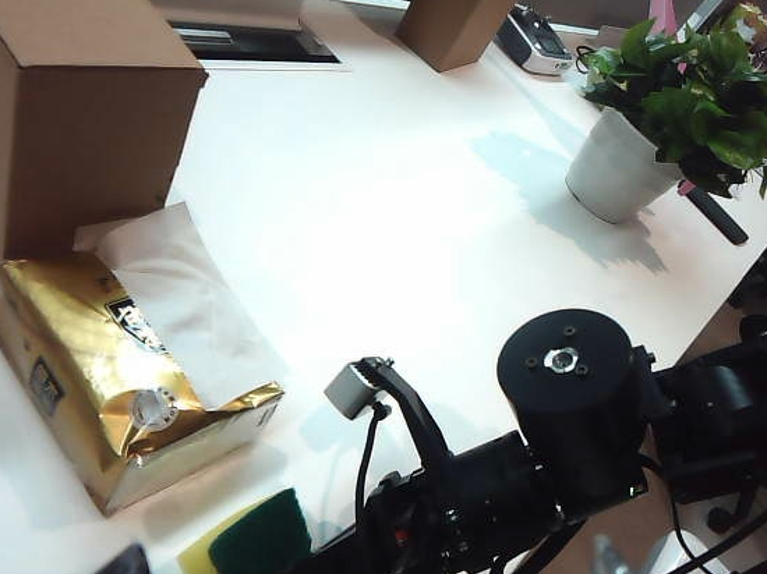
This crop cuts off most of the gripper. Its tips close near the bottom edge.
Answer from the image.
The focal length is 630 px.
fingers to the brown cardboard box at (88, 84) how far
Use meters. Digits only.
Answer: 0.285
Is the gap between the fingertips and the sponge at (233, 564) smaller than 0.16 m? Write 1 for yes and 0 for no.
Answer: 0
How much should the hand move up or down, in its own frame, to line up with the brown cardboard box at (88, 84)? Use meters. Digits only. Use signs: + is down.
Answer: -0.031
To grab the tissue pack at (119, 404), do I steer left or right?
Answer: left
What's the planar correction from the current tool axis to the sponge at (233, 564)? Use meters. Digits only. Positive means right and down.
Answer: (-0.093, 0.190)
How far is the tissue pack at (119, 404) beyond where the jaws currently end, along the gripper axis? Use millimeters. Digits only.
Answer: 189
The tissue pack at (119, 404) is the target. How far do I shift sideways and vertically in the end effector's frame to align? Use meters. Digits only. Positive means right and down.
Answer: (-0.147, 0.113)
